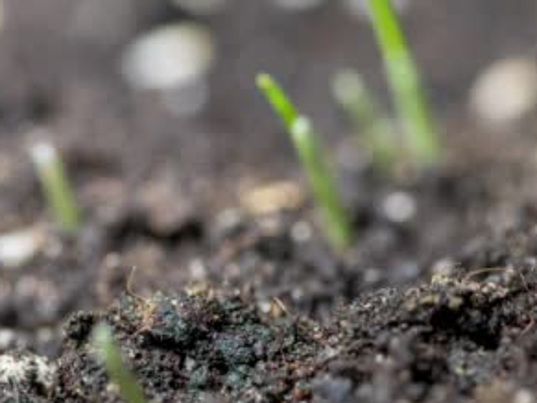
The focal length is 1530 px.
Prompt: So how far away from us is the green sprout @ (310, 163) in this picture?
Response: roughly 0.095 meters

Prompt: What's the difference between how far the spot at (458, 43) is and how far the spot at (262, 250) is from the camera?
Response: roughly 0.027 meters

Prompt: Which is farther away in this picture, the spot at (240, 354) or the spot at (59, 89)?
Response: the spot at (59, 89)

